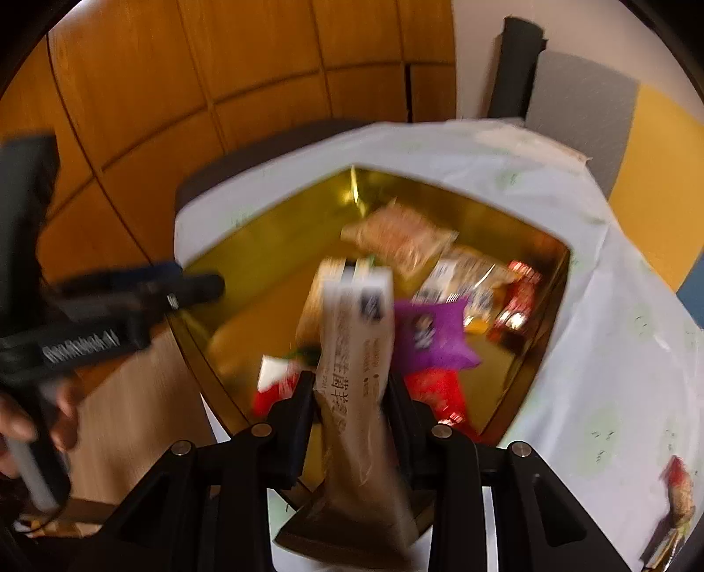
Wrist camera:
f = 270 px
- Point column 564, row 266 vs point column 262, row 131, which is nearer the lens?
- point column 564, row 266
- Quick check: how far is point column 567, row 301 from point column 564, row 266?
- roughly 4.7 cm
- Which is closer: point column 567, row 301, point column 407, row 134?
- point column 567, row 301
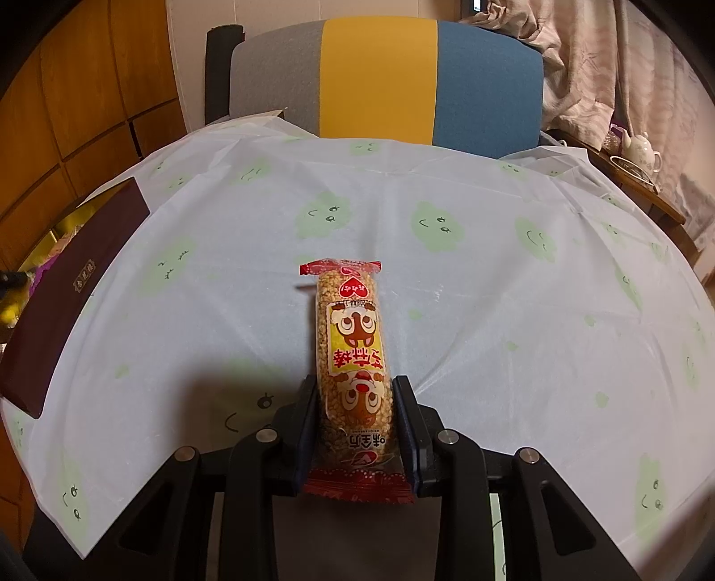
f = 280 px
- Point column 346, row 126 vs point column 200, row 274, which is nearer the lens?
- point column 200, row 274
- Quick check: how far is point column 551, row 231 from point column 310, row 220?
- roughly 23.5 cm
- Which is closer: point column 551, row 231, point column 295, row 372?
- point column 295, row 372
